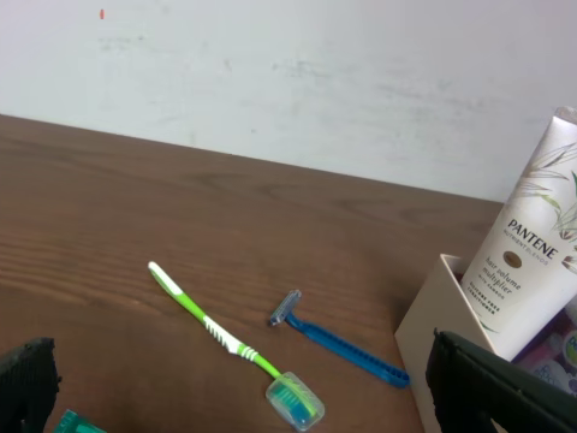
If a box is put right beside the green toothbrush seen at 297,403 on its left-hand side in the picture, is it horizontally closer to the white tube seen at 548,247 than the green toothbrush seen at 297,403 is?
No.
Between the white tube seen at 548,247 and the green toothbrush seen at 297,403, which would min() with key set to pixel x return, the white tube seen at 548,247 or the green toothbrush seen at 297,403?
The green toothbrush.
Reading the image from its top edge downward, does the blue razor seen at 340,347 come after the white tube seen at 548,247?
Yes.
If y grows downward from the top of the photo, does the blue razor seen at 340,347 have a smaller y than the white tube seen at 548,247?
No.
